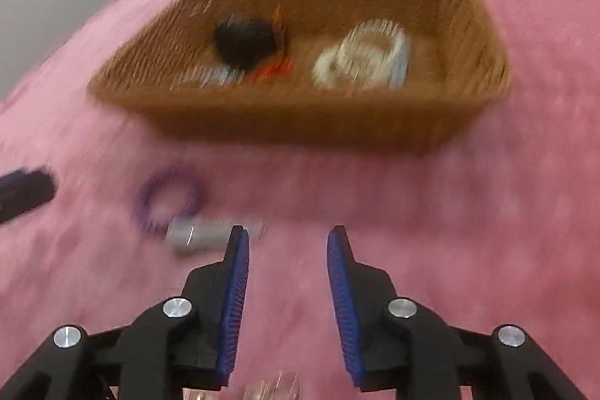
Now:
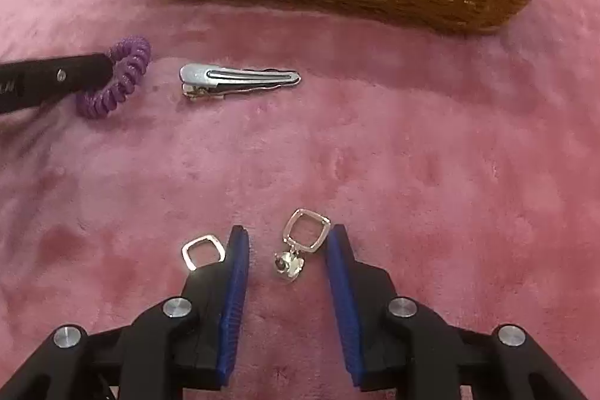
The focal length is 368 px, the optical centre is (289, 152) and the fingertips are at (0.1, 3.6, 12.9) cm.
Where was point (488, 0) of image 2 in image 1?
[435, 127]
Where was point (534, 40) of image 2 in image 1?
[497, 138]
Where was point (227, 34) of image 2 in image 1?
[207, 181]
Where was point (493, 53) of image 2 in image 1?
[450, 166]
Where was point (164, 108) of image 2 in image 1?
[159, 254]
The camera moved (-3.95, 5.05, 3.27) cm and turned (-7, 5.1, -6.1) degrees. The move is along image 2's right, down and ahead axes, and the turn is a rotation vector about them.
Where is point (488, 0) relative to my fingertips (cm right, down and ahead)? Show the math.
Same point in image 1: (435, 127)
Lens distortion: too large to triangulate
Depth ≈ 16.2 cm
Right of the camera ≈ 10.5 cm
Down from the camera ≈ -8.0 cm
Offset = (right, down, depth) - fingertips = (10.5, -8.0, 16.2) - (0.1, 3.6, 12.9) = (10.4, -11.6, 3.3) cm
Between the fingers? no
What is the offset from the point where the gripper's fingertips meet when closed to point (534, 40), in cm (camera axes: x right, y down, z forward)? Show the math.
Same point in image 1: (497, 138)
Lens distortion: too large to triangulate
Depth ≈ 19.1 cm
Right of the camera ≈ 15.8 cm
Down from the camera ≈ -7.2 cm
Offset = (right, down, depth) - fingertips = (15.8, -7.2, 19.1) - (0.1, 3.6, 12.9) = (15.7, -10.8, 6.2) cm
Between the fingers? no
